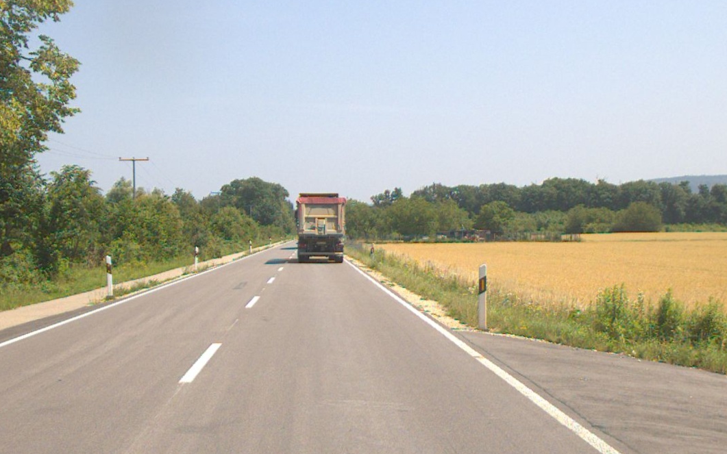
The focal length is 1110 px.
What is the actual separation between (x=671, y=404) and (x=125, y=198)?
6035 centimetres

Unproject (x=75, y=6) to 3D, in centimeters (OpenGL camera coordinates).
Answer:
(-993, 725, -3799)

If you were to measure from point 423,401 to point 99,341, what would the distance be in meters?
7.75

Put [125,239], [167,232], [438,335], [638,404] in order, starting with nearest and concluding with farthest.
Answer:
[638,404] → [438,335] → [125,239] → [167,232]

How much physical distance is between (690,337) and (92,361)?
895 cm

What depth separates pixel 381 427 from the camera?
882cm

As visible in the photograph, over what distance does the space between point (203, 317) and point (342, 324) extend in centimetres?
313

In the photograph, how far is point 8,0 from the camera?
3747 cm

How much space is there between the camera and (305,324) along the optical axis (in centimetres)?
1859

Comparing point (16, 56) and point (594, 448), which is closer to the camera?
point (594, 448)

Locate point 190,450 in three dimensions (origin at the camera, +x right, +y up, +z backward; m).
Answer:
(-1.21, -1.50, -7.73)

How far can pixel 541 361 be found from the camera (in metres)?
13.5

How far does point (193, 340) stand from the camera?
15850mm

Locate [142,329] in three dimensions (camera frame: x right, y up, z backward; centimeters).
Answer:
(-371, -164, -1843)

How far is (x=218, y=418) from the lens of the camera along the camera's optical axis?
917 cm

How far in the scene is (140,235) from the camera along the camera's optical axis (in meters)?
66.0

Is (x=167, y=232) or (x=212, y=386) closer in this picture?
(x=212, y=386)

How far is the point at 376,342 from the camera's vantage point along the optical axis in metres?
15.7

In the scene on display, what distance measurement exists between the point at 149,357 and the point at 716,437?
7.79m

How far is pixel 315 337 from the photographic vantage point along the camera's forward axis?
16342mm

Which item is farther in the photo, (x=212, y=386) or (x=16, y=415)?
(x=212, y=386)

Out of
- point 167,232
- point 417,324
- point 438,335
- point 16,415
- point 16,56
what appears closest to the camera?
point 16,415

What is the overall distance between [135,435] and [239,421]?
3.36 ft
